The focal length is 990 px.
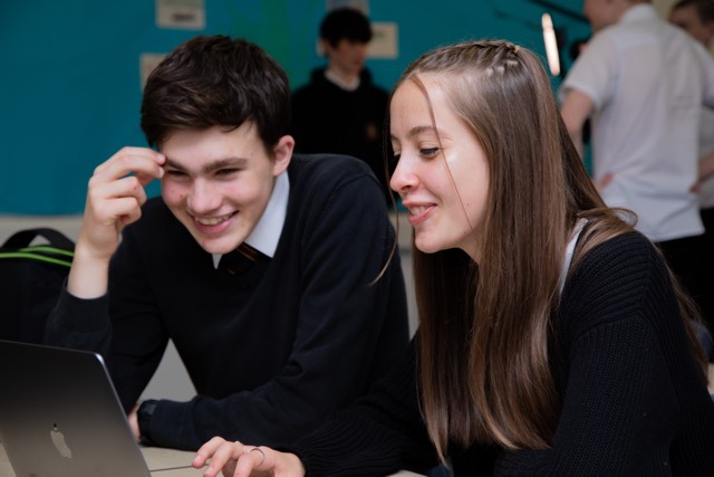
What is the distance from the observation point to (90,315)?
1663 mm

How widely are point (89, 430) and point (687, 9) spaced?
3193mm

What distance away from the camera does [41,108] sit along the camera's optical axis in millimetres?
3252

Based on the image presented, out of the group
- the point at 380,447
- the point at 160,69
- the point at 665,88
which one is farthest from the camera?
the point at 665,88

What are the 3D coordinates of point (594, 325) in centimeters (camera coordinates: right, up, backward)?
(28, -10, -116)

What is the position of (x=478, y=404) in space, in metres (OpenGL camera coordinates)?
(0.16, -0.22, -1.32)

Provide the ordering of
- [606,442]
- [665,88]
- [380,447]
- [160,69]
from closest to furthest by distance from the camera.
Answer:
[606,442] < [380,447] < [160,69] < [665,88]

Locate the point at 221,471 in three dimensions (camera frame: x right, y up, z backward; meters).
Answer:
(-0.19, -0.32, -1.36)

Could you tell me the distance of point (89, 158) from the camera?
334 cm

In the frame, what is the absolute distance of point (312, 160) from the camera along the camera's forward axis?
187 centimetres

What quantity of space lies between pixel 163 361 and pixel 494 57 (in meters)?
2.57

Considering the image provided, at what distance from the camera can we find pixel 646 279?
1148 millimetres

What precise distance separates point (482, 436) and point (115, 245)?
747 millimetres

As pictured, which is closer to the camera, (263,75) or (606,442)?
(606,442)

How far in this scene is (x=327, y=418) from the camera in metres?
1.53

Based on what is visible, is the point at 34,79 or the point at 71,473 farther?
the point at 34,79

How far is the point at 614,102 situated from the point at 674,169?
0.29m

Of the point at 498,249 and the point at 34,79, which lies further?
the point at 34,79

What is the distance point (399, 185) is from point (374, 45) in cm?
267

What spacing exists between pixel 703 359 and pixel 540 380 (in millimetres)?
253

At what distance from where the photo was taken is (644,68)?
2.92 metres

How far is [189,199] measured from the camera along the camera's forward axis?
1.63 metres

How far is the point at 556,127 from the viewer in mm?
1255
